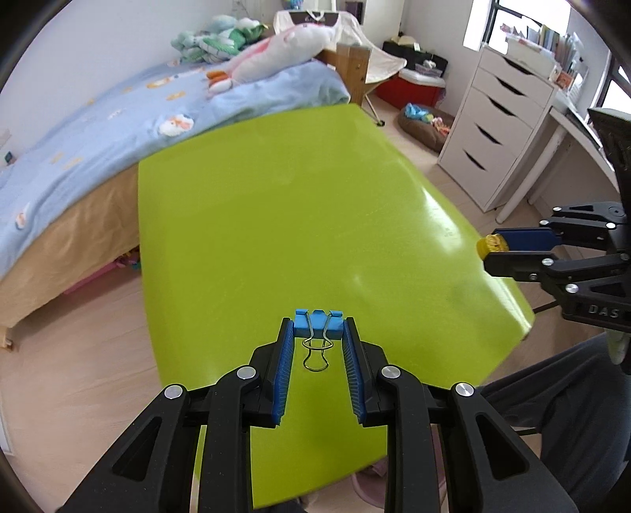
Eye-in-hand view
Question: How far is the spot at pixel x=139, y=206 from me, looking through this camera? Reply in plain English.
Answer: Approximately 0.309 m.

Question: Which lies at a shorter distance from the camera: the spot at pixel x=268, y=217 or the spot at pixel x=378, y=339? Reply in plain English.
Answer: It looks like the spot at pixel x=378, y=339 is nearer.

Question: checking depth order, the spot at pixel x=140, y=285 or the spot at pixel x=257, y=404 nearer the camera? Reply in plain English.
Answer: It looks like the spot at pixel x=257, y=404 is nearer.

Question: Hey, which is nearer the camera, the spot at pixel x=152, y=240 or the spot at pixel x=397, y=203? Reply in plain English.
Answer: It looks like the spot at pixel x=152, y=240 is nearer.

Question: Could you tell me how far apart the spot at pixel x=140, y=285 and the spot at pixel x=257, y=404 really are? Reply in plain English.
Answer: I get 0.807 m.

